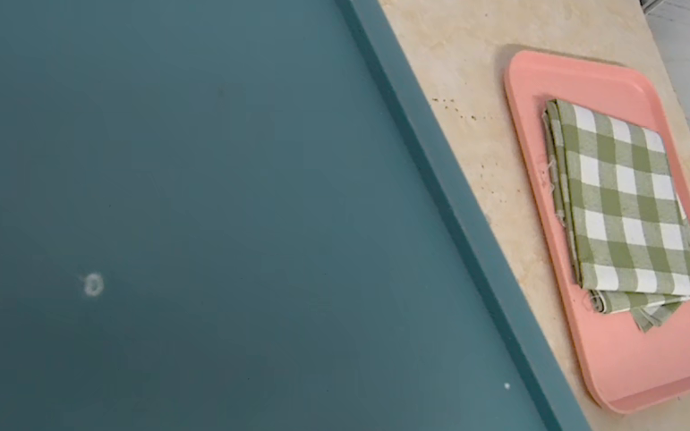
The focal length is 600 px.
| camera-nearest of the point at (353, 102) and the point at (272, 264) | the point at (272, 264) |
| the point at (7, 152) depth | 11.8 centimetres |
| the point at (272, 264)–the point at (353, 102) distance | 5.6 centimetres |
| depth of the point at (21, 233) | 11.4 centimetres |
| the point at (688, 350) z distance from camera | 53.4 centimetres |
